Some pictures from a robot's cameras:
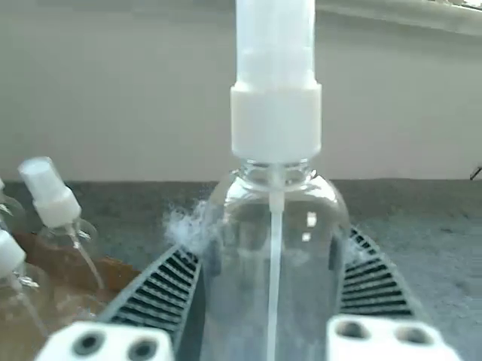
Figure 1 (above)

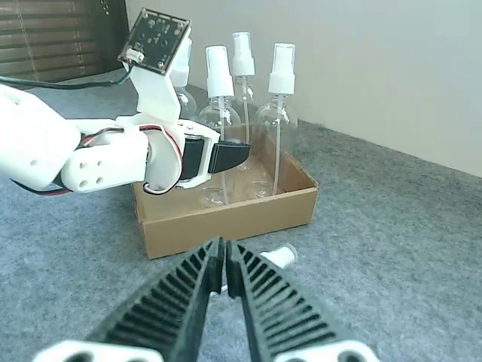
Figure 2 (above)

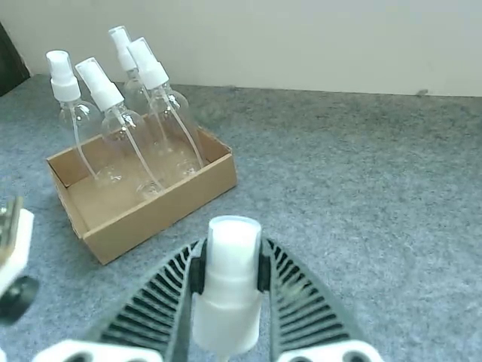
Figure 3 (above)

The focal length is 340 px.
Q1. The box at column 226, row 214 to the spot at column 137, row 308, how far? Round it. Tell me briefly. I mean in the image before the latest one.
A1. Close to 19 cm.

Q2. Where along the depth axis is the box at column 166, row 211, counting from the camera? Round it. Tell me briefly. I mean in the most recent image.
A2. Around 31 cm.

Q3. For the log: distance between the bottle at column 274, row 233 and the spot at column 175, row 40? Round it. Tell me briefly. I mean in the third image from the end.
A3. I get 33 cm.

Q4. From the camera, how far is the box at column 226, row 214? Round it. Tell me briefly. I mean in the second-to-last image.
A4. Depth: 27 cm.

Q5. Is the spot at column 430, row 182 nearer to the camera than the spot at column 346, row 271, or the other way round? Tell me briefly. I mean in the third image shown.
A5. I'd say the spot at column 346, row 271.

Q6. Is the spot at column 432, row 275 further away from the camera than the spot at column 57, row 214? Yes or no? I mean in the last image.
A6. no

